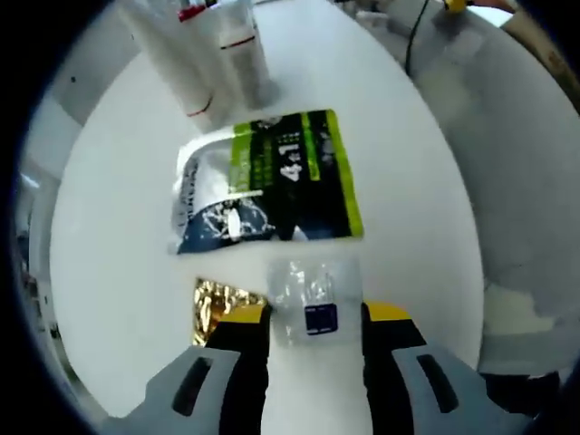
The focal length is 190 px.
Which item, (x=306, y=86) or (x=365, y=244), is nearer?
(x=365, y=244)

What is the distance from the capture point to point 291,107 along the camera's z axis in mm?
167

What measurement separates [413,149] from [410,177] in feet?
0.104

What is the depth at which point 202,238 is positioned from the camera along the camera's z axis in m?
0.134

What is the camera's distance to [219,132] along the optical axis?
16.2 cm

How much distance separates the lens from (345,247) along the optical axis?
0.133 meters

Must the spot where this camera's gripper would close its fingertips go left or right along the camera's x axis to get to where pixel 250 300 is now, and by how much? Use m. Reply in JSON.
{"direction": "left", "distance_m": 0.039}

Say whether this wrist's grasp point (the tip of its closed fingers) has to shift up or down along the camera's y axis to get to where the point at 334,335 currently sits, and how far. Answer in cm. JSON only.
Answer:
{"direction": "down", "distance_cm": 2.9}

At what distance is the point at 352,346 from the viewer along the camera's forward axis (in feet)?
0.379

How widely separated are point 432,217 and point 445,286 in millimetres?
58

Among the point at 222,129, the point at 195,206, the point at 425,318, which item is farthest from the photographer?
the point at 222,129

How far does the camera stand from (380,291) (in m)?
0.124

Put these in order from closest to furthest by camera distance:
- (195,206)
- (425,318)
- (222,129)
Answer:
(425,318)
(195,206)
(222,129)

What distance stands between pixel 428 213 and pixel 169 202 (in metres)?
0.231

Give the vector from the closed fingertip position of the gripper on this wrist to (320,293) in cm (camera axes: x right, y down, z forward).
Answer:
(1.1, -0.2, 0.2)

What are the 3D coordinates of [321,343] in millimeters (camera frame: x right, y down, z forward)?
(9, 85, 117)

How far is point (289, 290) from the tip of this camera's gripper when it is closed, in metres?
0.011

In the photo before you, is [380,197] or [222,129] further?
[222,129]

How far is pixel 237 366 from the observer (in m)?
0.053

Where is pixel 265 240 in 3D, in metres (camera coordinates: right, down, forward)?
(-0.030, 0.013, 0.135)

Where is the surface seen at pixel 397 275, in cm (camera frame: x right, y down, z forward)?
(6.5, 3.9, 12.6)

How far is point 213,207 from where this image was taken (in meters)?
0.140

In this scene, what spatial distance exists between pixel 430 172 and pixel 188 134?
0.249 metres

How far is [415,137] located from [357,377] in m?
0.218

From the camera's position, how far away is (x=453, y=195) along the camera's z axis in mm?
138

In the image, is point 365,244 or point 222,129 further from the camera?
point 222,129

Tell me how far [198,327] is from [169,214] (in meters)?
0.104
